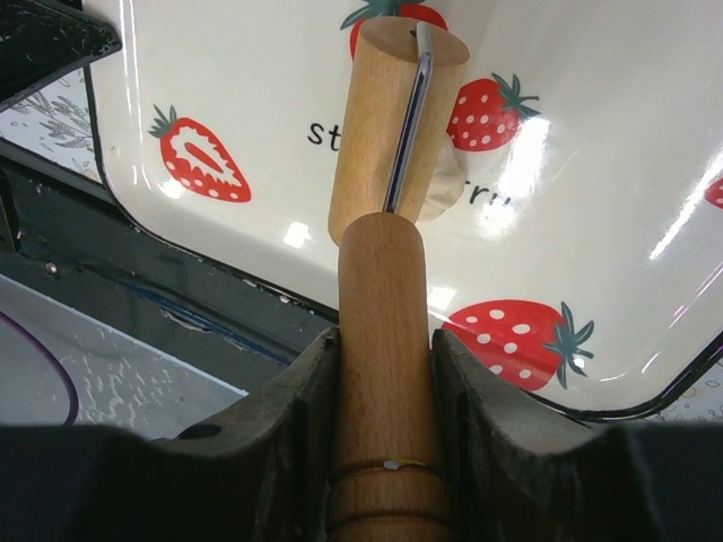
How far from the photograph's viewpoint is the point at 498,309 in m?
0.27

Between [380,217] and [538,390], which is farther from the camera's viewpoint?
[538,390]

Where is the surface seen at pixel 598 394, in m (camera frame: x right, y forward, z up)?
(0.142, 0.283, -0.074)

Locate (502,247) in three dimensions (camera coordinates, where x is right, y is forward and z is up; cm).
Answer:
(7.4, 25.2, 1.2)

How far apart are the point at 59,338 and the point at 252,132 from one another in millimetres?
328

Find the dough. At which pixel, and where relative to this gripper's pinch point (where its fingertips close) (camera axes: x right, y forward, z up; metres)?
(444, 194), offset (0.032, 0.089, 0.057)

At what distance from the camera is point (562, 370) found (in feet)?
0.93

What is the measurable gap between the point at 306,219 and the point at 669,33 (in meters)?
0.19

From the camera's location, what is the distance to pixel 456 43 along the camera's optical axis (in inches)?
7.04

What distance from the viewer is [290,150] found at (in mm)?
264

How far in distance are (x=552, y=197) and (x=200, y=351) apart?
295mm

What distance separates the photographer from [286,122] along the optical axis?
0.26 metres

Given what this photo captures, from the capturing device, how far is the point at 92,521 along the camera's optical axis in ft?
0.12

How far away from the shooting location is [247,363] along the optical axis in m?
0.38

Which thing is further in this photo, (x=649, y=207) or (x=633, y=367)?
(x=633, y=367)

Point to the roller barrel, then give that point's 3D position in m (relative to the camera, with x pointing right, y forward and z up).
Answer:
(393,124), at (0.012, 0.172, 0.051)

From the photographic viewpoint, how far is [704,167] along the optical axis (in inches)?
7.72

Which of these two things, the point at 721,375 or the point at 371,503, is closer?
the point at 371,503

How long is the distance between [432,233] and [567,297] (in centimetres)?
8.0
